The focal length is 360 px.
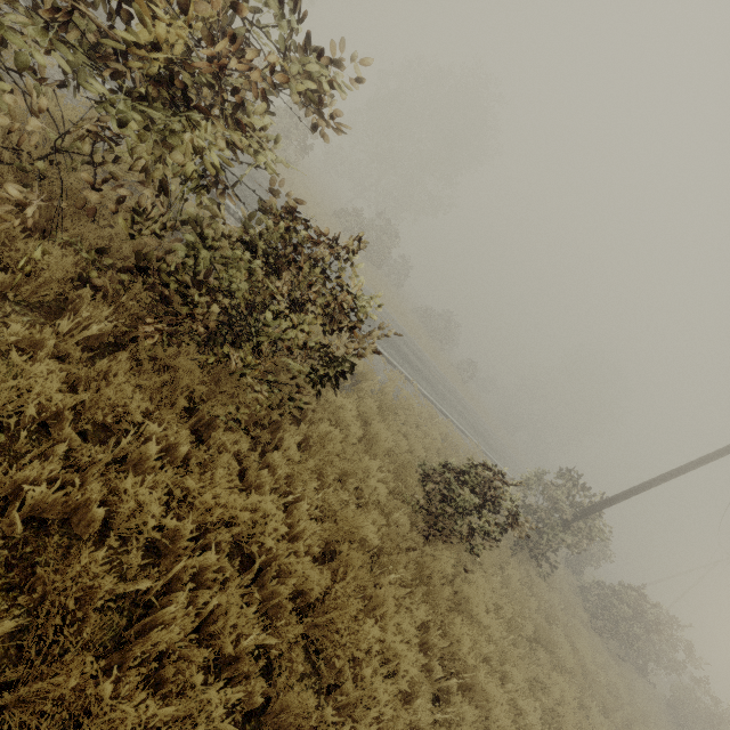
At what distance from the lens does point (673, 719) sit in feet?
62.0

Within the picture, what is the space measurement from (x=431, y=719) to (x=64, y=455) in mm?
4555

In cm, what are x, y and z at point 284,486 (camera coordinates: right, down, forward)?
(-98, 147, 443)

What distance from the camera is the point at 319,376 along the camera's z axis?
4.12 metres

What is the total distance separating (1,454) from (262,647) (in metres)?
2.59

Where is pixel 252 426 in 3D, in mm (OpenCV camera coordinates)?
(-1540, 837, 5004)

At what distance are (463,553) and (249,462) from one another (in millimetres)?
6043

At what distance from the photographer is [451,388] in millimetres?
24250

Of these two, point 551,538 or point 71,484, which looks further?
point 551,538

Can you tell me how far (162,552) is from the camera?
3012 mm

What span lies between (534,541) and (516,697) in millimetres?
7142

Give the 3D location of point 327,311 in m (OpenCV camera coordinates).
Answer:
(-0.44, -0.63, 4.36)

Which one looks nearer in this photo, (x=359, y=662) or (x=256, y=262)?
(x=256, y=262)

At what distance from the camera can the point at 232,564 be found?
3494 millimetres

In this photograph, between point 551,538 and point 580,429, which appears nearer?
point 551,538

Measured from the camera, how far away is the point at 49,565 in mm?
2375

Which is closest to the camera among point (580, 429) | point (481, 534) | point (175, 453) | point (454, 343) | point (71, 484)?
point (71, 484)

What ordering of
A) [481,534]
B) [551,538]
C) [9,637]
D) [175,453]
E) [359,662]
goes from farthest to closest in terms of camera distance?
[551,538] > [481,534] > [359,662] > [175,453] > [9,637]

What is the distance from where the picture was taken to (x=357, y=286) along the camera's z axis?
3953 mm

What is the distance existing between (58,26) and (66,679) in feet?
14.1

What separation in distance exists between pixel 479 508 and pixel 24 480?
6.38 meters
